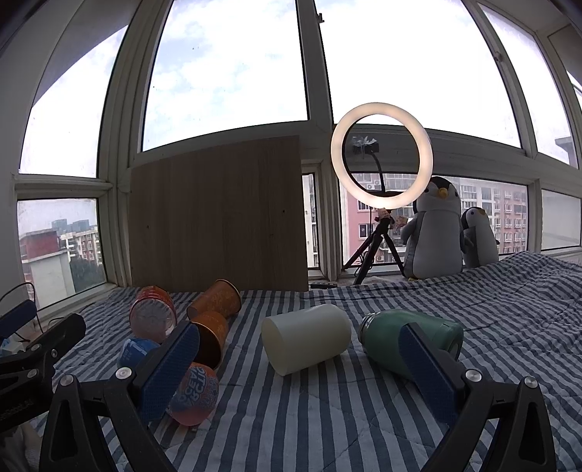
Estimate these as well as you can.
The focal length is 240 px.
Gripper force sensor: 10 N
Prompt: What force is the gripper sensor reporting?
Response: The gripper force sensor reports 10 N.

Prompt: How far does the blue-and-white striped quilt at (374,423) sit from the dark green metal flask at (389,334)?
Response: About 100mm.

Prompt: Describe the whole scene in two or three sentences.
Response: Several cylindrical, cup-like items in white, green, brown, reddish and blue lie on striped fabric, with black gripper parts in the foreground. Behind them are a brown panel, a ring light, a tripod and two stuffed toys. Tall windows look out on a pale sky and buildings.

Prompt: distance from the cream-white plastic cup at (308,338) to the black tripod at (375,240)?
Response: About 388mm.

Prompt: is the black tripod at (375,240) behind the cream-white plastic cup at (308,338) depth-wise
Response: Yes.

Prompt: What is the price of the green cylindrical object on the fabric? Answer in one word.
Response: Unknown

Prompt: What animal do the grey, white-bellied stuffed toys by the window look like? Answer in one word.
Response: Penguin

Prompt: Tell me if the dark green metal flask at (389,334) is nearer to the camera than 600mm.
Response: Yes.

